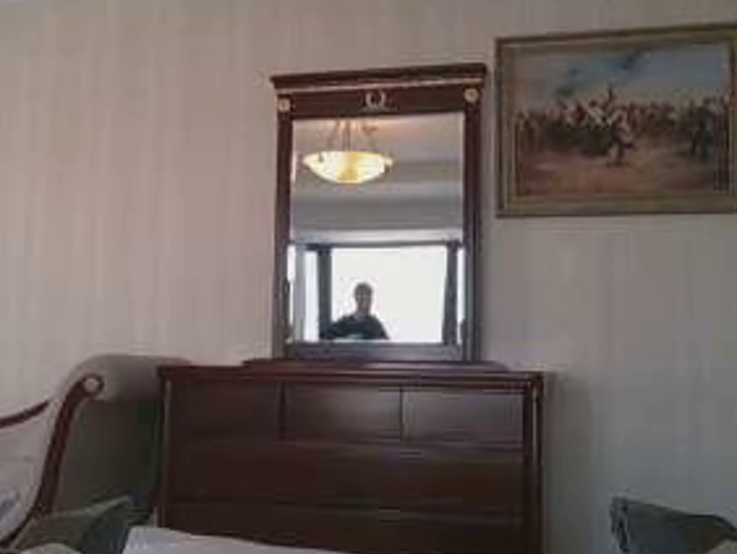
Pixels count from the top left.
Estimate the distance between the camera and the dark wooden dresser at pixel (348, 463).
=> Roughly 2.95 m from the viewpoint.
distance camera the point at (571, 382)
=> Roughly 3.29 m from the viewpoint.
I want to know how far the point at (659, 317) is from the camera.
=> I'd estimate 3.25 m.
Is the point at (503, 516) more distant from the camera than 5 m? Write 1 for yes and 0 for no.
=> 0
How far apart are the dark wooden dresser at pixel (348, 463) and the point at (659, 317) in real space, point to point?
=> My estimate is 1.09 m.
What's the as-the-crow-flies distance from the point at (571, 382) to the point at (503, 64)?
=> About 1.07 m apart.
